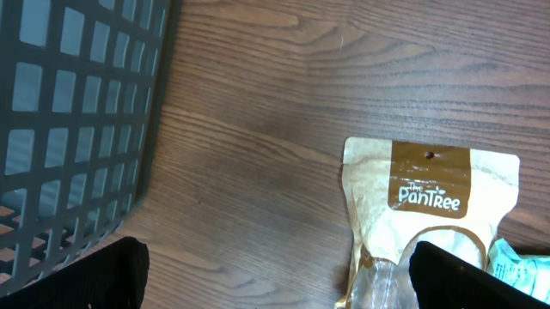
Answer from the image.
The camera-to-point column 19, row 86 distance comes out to 0.143 m.
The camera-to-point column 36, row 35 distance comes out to 0.144 m.
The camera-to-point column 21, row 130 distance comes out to 0.151 m.
